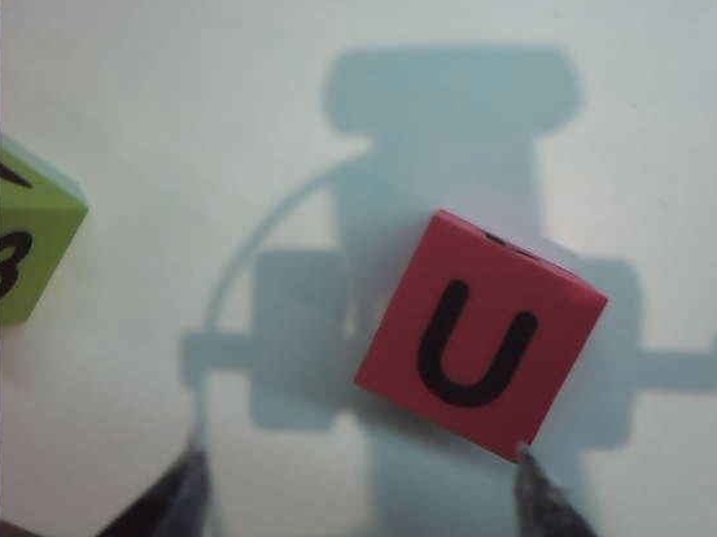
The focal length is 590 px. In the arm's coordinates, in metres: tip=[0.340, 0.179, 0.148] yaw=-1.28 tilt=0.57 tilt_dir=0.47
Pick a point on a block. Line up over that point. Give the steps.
Block: pixel (480, 334)
Where the gripper would land: (412, 375)
Error right in the image ≈ 0.018 m
Error up in the image ≈ 0.011 m
Image right, in the arm's axes = (cos(yaw), sin(yaw)) = (cos(-1.28), sin(-1.28)) = (0.287, -0.958)
Image up, in the arm's axes = (-sin(yaw), cos(yaw)) = (0.958, 0.287)
Move = error right * image right + error up * image up = 0.018 * (0.287, -0.958) + 0.011 * (0.958, 0.287) = (0.016, -0.014) m
New position = tip + move = (0.340, 0.179) + (0.016, -0.014) = (0.356, 0.165) m
Length of the move = sqrt(0.016^2 + (-0.014)^2) = 0.021 m
Lined up to begin with (within 0.02 m)? 0.021 >= 0.02, so no
